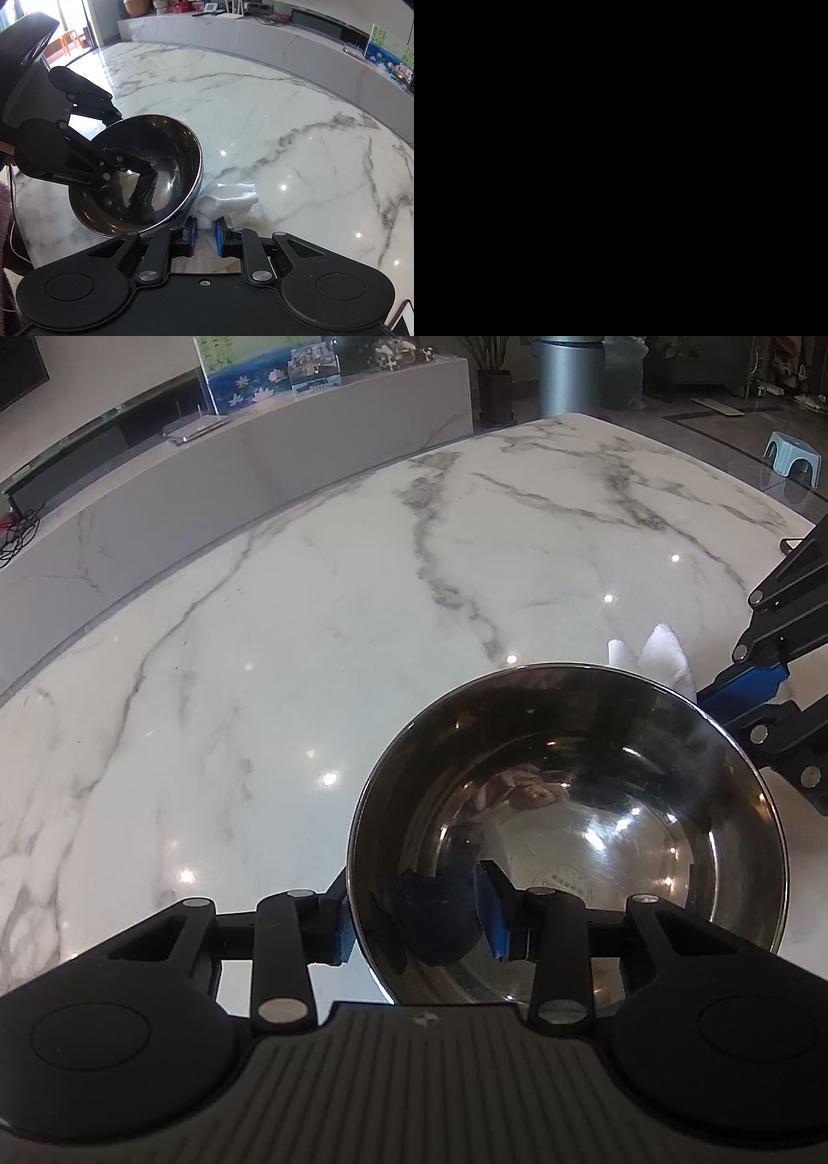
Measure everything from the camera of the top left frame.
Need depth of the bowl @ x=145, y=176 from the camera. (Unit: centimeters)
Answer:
approximately 19.0 cm
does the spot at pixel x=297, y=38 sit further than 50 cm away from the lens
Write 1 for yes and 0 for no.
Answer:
1
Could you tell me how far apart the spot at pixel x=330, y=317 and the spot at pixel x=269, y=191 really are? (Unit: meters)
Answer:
approximately 0.191 m
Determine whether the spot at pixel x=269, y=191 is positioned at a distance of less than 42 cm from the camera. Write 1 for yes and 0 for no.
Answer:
1
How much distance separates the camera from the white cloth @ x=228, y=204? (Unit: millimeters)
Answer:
approximately 128 mm
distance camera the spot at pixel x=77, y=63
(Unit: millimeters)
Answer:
approximately 1730 mm
